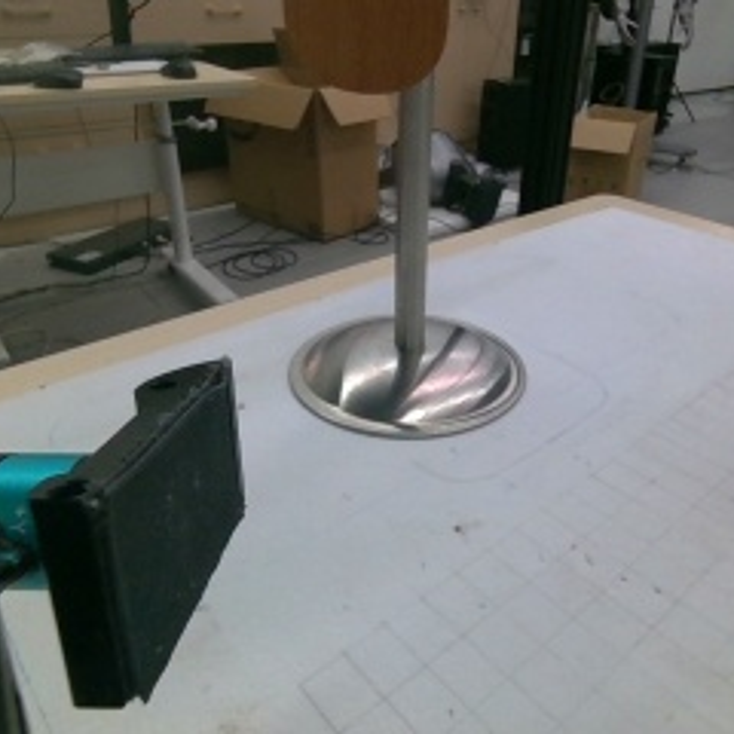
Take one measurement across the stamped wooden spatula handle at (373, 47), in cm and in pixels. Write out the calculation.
Actual size ~ 6.3 cm
Endpoints: (292, 47), (441, 47)
Size in the image = 441 - 292 = 149 px
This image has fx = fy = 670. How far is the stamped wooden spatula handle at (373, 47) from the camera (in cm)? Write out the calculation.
Distance from the camera = focal length * actual size / size in the image = 670 * 6.3 / 149 = 28.3 cm
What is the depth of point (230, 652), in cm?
24.6
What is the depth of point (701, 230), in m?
0.741
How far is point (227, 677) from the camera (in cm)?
23.7
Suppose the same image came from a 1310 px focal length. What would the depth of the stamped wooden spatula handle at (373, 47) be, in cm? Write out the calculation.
Distance from the camera = focal length * actual size / size in the image = 1310 * 6.3 / 149 = 55.4 cm
